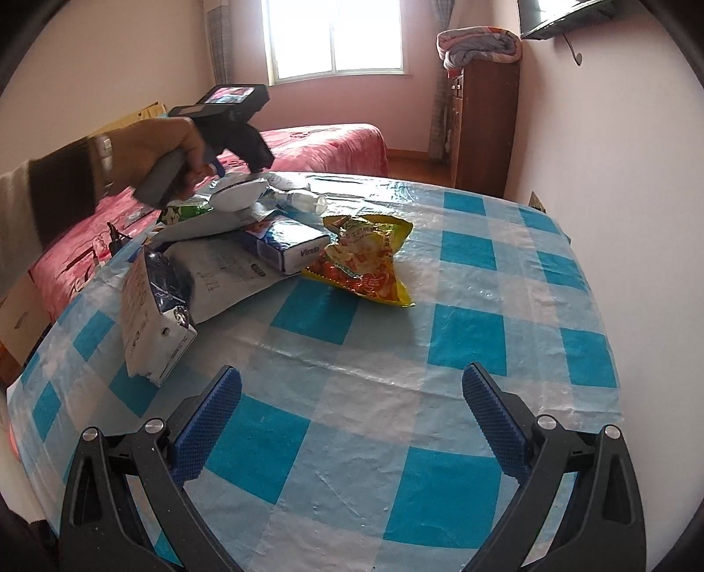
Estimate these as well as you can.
(1) Is the point at column 341, row 81 in front of the point at column 228, row 375, as seen from the camera?
Solution: no
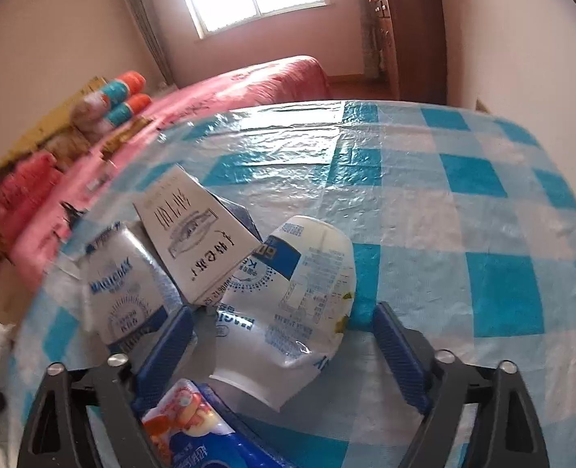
(2) Is the point at column 238, row 210 in front of the point at column 343, row 42, as seen from the camera?
Solution: yes
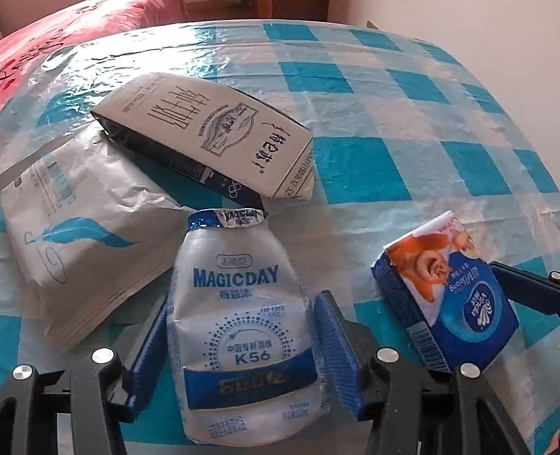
(3) Is the point at column 190, row 400 in front of the point at column 82, row 24, as seen from the camera?
Solution: yes
